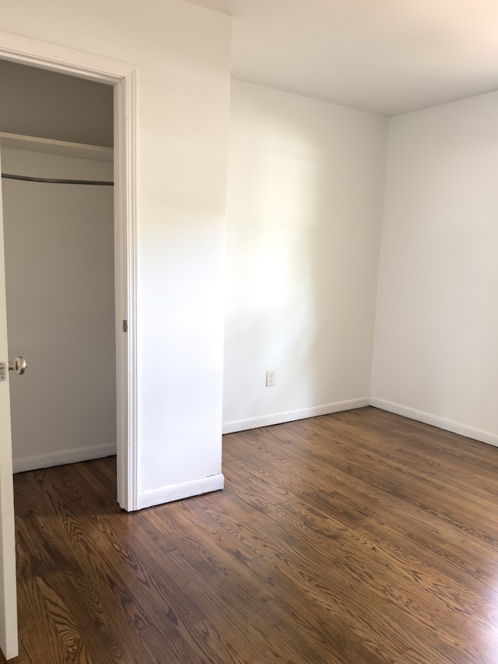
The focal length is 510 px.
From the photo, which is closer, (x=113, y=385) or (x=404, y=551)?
(x=404, y=551)

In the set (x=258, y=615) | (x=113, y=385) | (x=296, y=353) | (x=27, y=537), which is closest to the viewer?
(x=258, y=615)

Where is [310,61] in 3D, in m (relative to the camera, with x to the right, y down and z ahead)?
(0.38, -1.66, 3.14)

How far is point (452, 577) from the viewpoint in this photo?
216 centimetres

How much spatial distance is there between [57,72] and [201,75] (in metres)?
0.70

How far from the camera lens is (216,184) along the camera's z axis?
8.77 ft

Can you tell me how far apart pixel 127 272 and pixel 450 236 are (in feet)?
8.69

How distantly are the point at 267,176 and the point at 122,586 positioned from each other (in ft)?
9.26

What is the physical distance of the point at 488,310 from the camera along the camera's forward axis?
3729mm

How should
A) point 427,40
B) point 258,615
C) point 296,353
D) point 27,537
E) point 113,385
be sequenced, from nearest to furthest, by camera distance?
point 258,615 < point 27,537 < point 427,40 < point 113,385 < point 296,353

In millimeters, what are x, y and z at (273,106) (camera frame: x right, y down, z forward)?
(177, -1630, 3703)

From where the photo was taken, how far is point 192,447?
2.78 metres

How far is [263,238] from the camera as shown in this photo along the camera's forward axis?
3.79 meters

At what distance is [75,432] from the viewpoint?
3.14m

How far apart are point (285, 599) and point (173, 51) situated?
245cm

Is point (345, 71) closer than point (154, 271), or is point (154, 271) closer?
point (154, 271)

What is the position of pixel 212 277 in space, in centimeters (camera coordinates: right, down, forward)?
(-19, -29, 273)

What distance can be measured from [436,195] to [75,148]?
2.72 m

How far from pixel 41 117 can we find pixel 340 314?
266cm

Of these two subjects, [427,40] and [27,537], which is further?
[427,40]

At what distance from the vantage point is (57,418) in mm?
3068

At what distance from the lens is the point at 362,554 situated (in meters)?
2.29

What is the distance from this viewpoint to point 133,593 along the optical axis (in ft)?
6.46
